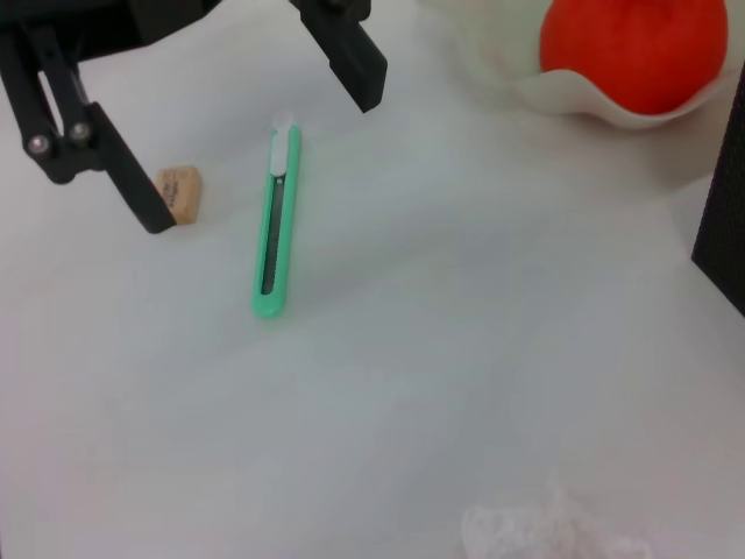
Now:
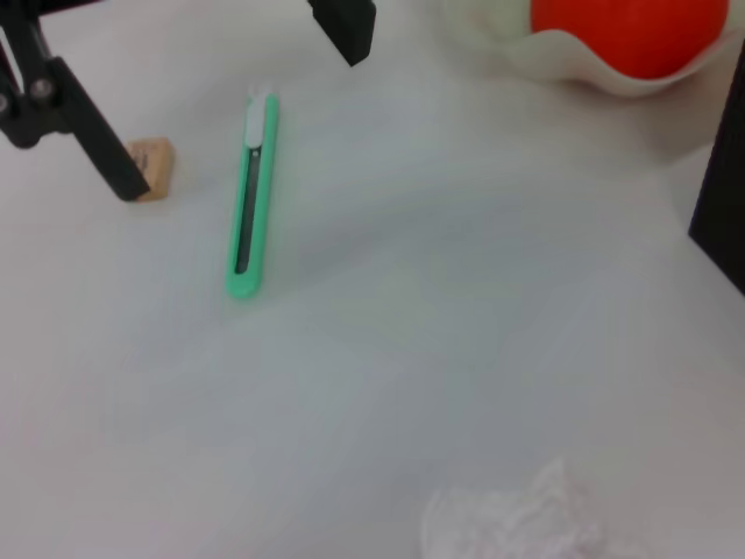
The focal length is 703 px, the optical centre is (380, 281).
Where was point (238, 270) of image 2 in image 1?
[263, 291]
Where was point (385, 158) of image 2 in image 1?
[403, 186]
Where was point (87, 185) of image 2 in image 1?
[119, 211]
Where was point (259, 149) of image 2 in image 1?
[282, 177]
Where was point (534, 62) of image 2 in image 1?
[544, 97]
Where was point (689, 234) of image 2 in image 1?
[692, 258]
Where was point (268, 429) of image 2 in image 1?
[294, 441]
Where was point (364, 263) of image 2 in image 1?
[384, 285]
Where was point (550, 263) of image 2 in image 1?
[559, 286]
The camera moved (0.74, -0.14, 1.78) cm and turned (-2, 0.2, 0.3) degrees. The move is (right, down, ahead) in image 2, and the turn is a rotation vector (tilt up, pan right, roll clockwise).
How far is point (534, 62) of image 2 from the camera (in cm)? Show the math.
Match in image 1: (544, 97)
Lens distortion: small
Corrected for the turn = (544, 97) rotated by (2, -0.2, -0.3) degrees = (542, 70)
Parallax in x = 542 − 534 = 8 px, too small to triangulate
Depth by eye ≈ 31.8 cm
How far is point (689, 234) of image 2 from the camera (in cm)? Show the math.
Match in image 1: (692, 258)
Lens distortion: small
Corrected for the turn = (692, 258) rotated by (2, -0.2, -0.3) degrees = (689, 232)
Parallax in y = 232 − 234 = -2 px, too small to triangulate
Depth by eye ≈ 28.4 cm
